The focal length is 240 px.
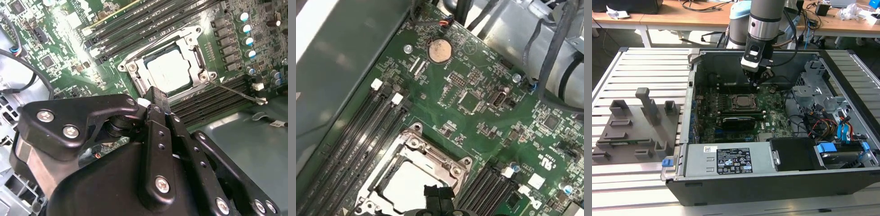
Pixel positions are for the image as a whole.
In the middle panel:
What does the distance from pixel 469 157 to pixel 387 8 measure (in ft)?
0.485

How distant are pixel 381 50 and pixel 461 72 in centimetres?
7.3

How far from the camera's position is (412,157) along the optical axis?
0.711 feet

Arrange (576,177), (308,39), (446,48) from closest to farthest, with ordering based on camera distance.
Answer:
(308,39), (446,48), (576,177)

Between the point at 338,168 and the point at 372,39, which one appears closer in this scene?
the point at 372,39

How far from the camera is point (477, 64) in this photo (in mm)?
222

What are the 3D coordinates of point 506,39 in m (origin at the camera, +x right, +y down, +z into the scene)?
(0.063, -0.066, 0.237)

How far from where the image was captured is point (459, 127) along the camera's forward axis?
226 millimetres

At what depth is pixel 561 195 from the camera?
0.239 metres

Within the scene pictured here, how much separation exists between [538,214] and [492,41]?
17.3 centimetres

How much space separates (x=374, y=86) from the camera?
19.6cm

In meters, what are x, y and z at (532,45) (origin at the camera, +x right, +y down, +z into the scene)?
(0.090, -0.060, 0.240)

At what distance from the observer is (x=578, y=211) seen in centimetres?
23.6

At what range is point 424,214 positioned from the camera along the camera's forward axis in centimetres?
11.4

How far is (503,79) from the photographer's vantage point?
226 mm

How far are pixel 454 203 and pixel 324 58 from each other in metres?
0.178

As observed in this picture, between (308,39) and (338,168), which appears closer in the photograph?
(308,39)
